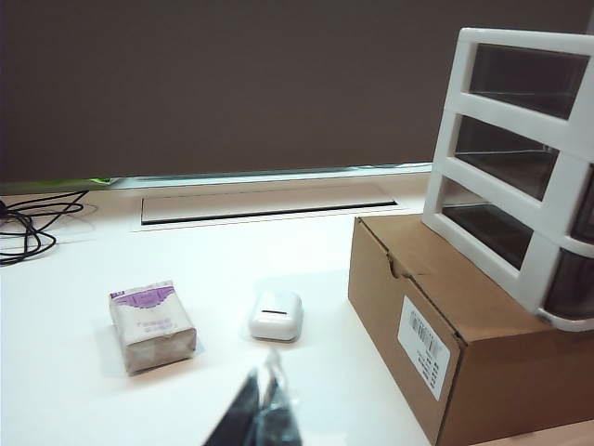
So which is further, the box at (435, 316) or the spot at pixel (43, 97)?
A: the spot at pixel (43, 97)
B: the box at (435, 316)
A
What is the distance between the camera and the drawer at (520, 158)?
A: 0.511 meters
B: 0.285 meters
B
What's the camera depth reading for the spot at pixel (15, 79)?
A: 0.943 meters
B: 0.516 meters
B
is the spot at pixel (385, 264) nearer to camera compared to the spot at pixel (388, 148)
A: No
B: Yes
B
The spot at pixel (56, 232) is it farther from camera than the spot at pixel (416, 347)?
A: Yes
B: No
A
What's the z-distance of the spot at pixel (132, 247) from the camera?
A: 0.477 meters
B: 1.149 meters
C: 0.740 meters
D: 0.307 meters
A
How much is the distance from the spot at pixel (43, 97) to the drawer at (520, 158)?
A: 1.190 meters
B: 0.550 meters
C: 0.254 meters
B
